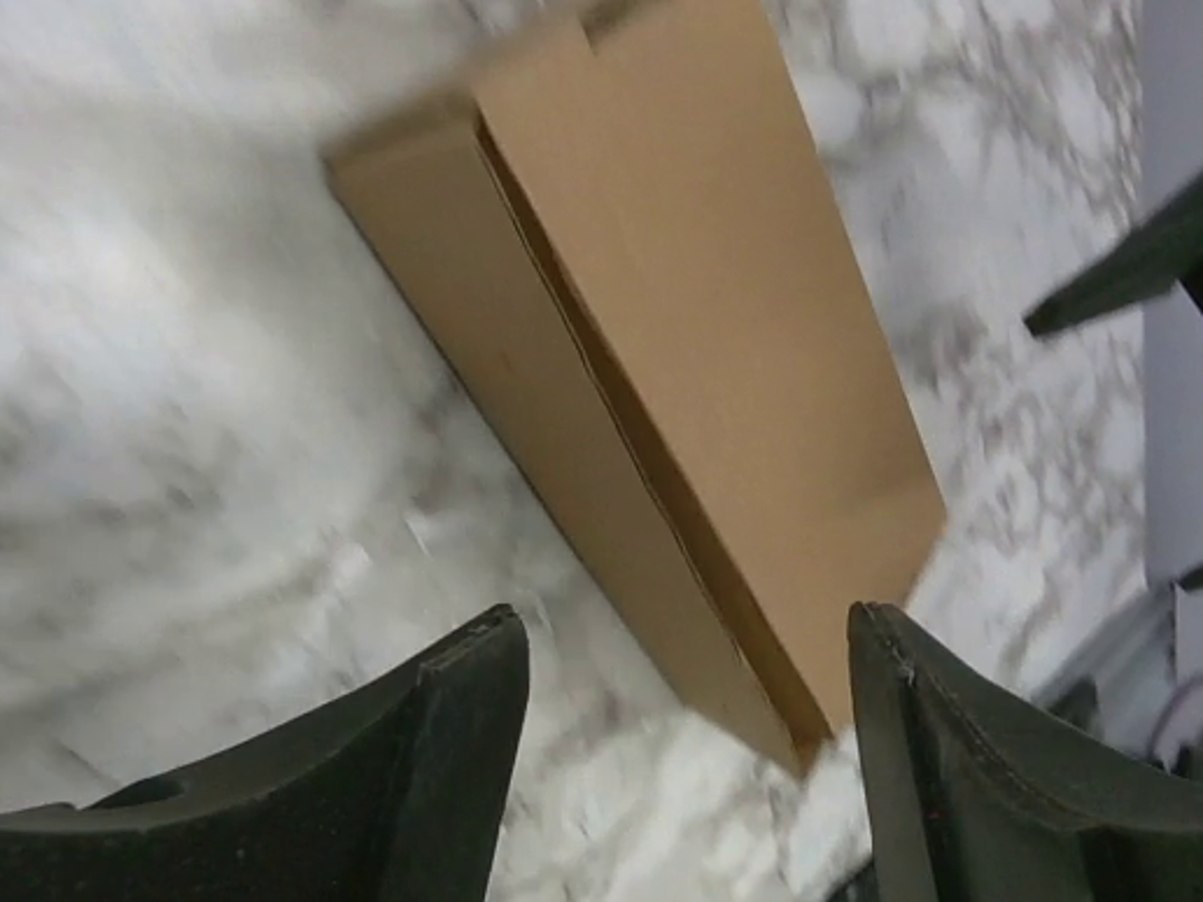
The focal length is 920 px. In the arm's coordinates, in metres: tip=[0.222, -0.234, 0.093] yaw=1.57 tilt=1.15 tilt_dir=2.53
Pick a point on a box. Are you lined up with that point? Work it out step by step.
Box: at (600, 213)
Spot straight below the gripper: (402, 590)
Offset right in the picture ≈ 0.007 m
Offset up in the picture ≈ 0.073 m
Picture right, in the arm's axes = (cos(yaw), sin(yaw)) = (cos(1.57), sin(1.57)) = (0.001, 1.000)
Picture up, in the arm's axes = (-sin(yaw), cos(yaw)) = (-1.000, 0.001)
Move = offset right * picture right + offset up * picture up = 0.007 * (0.001, 1.000) + 0.073 * (-1.000, 0.001) = (-0.073, 0.007) m
New position = tip + move = (0.222, -0.234) + (-0.073, 0.007) = (0.149, -0.227) m
Distance to move = sqrt((-0.073)^2 + 0.007^2) = 0.073 m
Lined up (within 0.02 m)? 0.073 >= 0.02, so no
